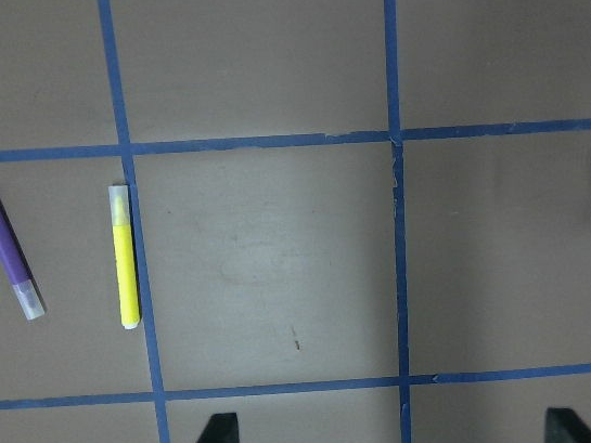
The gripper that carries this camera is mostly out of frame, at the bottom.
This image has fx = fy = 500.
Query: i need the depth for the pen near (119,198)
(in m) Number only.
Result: 0.449
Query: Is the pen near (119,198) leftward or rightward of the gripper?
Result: left
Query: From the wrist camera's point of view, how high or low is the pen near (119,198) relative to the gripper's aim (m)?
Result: up 0.062
